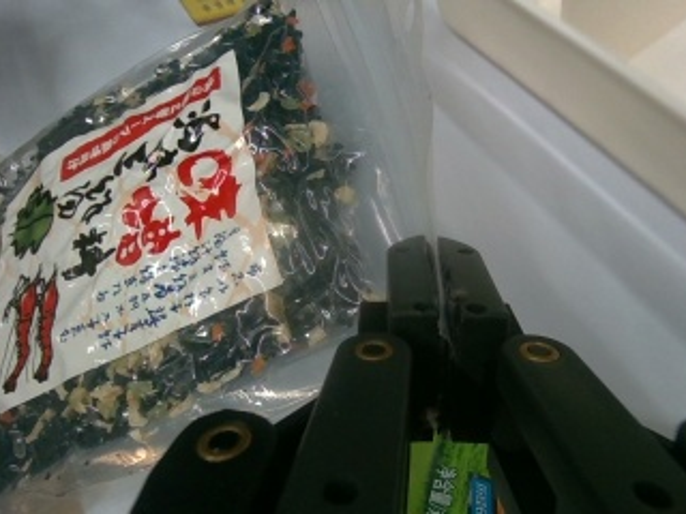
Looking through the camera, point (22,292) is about eighteen centimetres away.
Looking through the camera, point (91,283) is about seventeen centimetres away.
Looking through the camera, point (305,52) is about seventeen centimetres away.
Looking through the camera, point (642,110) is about thirteen centimetres away.
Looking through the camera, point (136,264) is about sixteen centimetres away.
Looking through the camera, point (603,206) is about sixteen centimetres away.
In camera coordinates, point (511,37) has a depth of seventeen centimetres.
